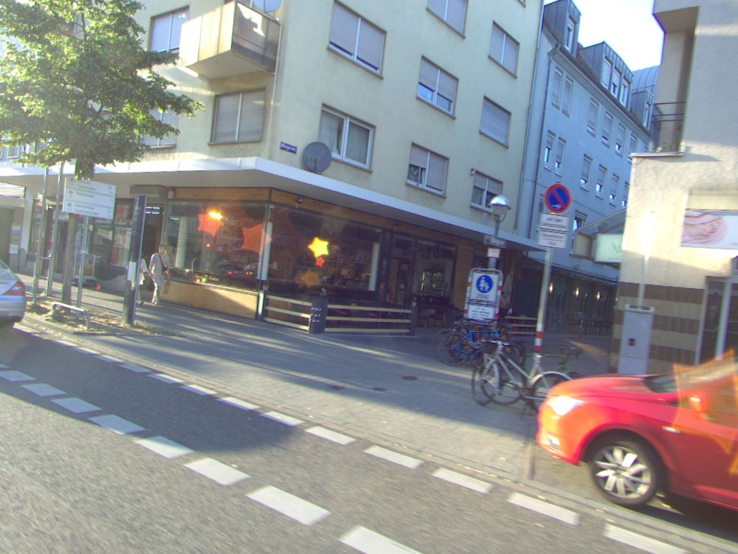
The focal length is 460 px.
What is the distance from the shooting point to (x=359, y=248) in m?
21.6

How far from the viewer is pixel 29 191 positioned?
21.1m

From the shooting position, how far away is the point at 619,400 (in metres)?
3.92

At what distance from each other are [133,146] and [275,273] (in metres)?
9.50

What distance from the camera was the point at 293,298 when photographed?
13183 mm

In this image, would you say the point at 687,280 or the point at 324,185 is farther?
the point at 324,185

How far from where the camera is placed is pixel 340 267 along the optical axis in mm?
21081

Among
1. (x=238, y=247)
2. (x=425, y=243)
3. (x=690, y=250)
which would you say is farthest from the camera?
(x=425, y=243)

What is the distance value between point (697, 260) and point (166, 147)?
50.6ft

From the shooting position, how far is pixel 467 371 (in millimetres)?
8933

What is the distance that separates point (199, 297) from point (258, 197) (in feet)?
11.8

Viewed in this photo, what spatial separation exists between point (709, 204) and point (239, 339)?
30.8 ft

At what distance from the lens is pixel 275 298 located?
12.6 metres

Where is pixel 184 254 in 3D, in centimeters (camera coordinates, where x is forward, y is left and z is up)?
(1522, 603, 70)

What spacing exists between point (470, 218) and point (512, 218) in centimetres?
323

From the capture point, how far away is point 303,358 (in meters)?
8.84

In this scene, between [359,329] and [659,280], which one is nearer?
[659,280]

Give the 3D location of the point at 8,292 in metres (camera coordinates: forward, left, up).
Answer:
(7.18, 5.49, -0.23)

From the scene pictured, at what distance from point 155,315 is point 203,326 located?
5.87 feet

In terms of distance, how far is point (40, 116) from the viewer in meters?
8.76

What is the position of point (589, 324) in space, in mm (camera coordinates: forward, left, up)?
(24792, -12261, -2529)

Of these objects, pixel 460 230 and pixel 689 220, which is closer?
pixel 689 220

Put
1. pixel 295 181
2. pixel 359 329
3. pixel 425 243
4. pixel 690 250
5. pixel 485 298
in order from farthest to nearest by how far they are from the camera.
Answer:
pixel 425 243, pixel 359 329, pixel 295 181, pixel 485 298, pixel 690 250
